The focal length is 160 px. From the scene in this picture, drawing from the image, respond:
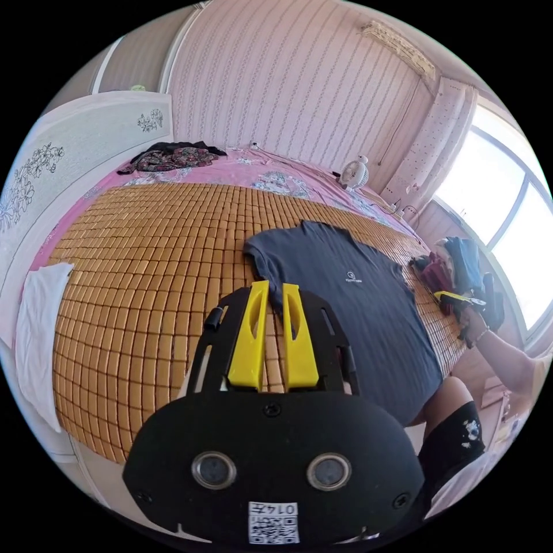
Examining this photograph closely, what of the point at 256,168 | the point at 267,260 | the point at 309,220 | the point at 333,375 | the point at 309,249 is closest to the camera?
the point at 333,375

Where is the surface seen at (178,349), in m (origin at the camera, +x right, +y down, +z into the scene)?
(-0.188, 0.125, 0.252)

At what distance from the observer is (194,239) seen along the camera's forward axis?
1.400ft

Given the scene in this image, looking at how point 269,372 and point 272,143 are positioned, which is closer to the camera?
point 269,372

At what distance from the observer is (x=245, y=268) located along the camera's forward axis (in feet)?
1.366

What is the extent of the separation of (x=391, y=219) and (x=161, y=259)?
169.9cm

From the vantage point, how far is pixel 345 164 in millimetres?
1819

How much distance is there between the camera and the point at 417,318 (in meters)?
0.484

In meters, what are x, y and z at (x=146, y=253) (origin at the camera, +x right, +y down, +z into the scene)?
(-0.366, -0.079, 0.353)

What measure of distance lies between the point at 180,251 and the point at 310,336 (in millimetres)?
434

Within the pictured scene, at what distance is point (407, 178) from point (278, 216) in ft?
8.324

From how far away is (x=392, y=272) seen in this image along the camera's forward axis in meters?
0.631

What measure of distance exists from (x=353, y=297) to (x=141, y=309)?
557 mm

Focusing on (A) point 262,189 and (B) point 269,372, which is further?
(A) point 262,189

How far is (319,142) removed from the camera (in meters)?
1.573

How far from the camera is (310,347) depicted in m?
0.074

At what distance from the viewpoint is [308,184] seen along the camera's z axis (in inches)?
41.10

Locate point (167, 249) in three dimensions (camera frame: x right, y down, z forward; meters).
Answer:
(-0.307, -0.089, 0.381)

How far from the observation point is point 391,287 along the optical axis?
554 millimetres

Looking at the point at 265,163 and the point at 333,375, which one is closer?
the point at 333,375

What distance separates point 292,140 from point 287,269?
2024 mm

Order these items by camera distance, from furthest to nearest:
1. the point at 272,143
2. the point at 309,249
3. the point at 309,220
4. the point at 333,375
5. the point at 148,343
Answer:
1. the point at 272,143
2. the point at 309,220
3. the point at 309,249
4. the point at 148,343
5. the point at 333,375

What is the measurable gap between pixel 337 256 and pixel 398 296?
0.298 meters
